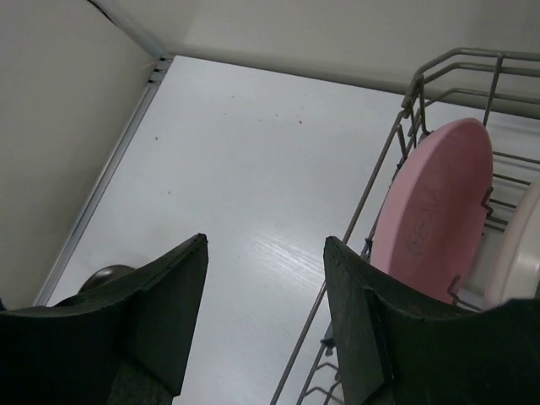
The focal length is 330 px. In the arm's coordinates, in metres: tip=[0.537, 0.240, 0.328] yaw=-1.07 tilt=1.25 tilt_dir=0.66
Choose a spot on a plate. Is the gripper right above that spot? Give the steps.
Plate: at (430, 212)
Going straight down, the gripper lands at: (378, 292)
Gap right in the picture ≈ 0.071 m
Gap up in the picture ≈ 0.045 m
Picture right, in the arm's axes = (cos(yaw), sin(yaw)) = (cos(-1.07), sin(-1.07)) = (0.480, -0.877)
Picture up, in the arm's axes = (-sin(yaw), cos(yaw)) = (0.877, 0.480)
Move = gap right * picture right + gap up * picture up = 0.071 * (0.480, -0.877) + 0.045 * (0.877, 0.480) = (0.074, -0.041) m
Target = tip + move = (0.537, 0.240) + (0.074, -0.041) = (0.611, 0.199) m
Distance to move = sqrt(0.074^2 + (-0.041)^2) = 0.085 m
Lined up (within 0.02 m)? 0.085 >= 0.02, so no
